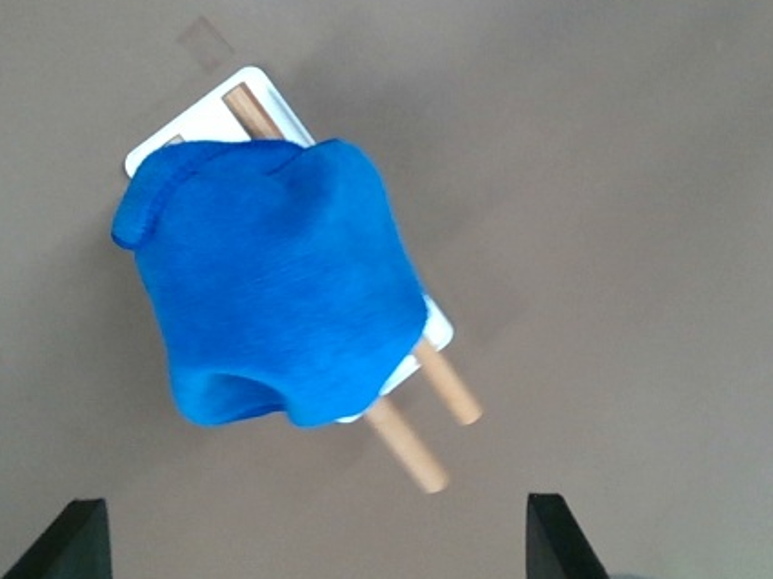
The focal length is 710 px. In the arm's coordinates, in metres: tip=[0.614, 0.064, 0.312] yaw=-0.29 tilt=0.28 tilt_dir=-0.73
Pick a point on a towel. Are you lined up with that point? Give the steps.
Towel: pixel (273, 283)
Going straight down, the gripper lands at: (258, 329)
Gap right in the picture ≈ 0.009 m
Gap up in the picture ≈ 0.016 m
Picture right, in the arm's axes = (cos(yaw), sin(yaw)) = (cos(-0.29), sin(-0.29)) = (0.958, -0.286)
Picture up, in the arm's axes = (-sin(yaw), cos(yaw)) = (0.286, 0.958)
Move = gap right × picture right + gap up × picture up = 0.009 × (0.958, -0.286) + 0.016 × (0.286, 0.958) = (0.013, 0.013) m
Target = tip + move = (0.614, 0.064) + (0.013, 0.013) = (0.627, 0.077) m
Distance to move = √(0.013² + 0.013²) = 0.018 m
Lined up (within 0.02 m)? 0.018 < 0.02, so yes
